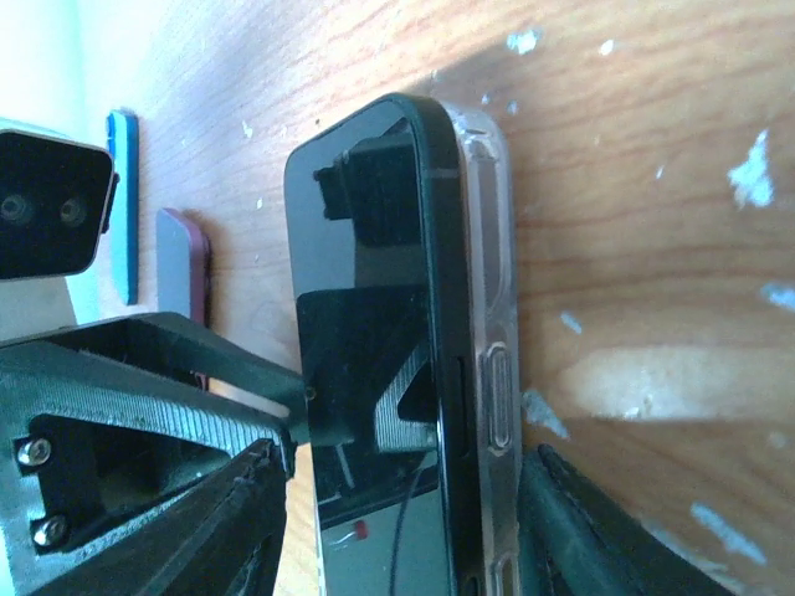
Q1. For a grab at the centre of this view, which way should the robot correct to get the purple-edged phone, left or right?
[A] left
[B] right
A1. [A]

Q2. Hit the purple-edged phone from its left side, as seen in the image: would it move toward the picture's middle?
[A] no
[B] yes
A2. [B]

